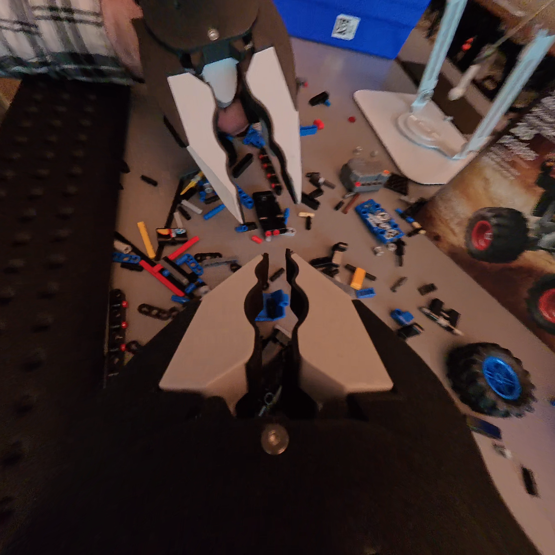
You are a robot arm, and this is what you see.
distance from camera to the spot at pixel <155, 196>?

about 22.9 cm

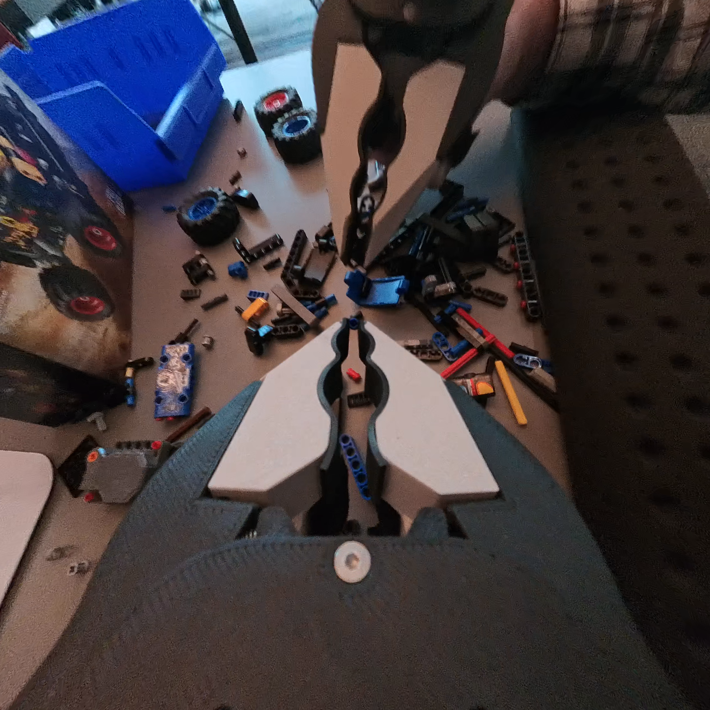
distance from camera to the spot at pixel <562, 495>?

about 6.3 cm

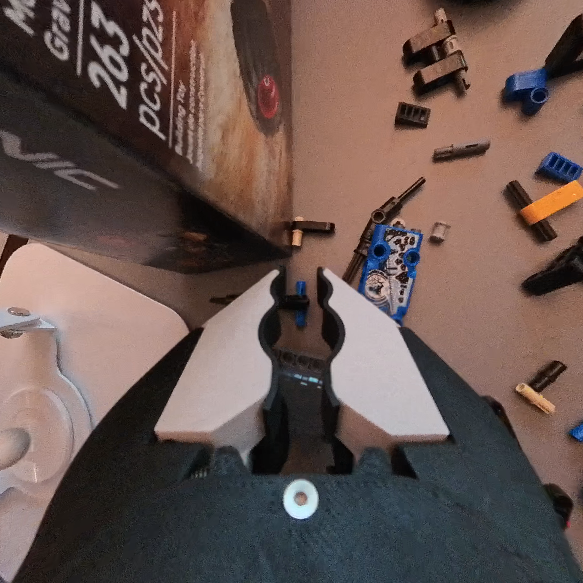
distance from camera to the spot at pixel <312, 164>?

about 16.0 cm

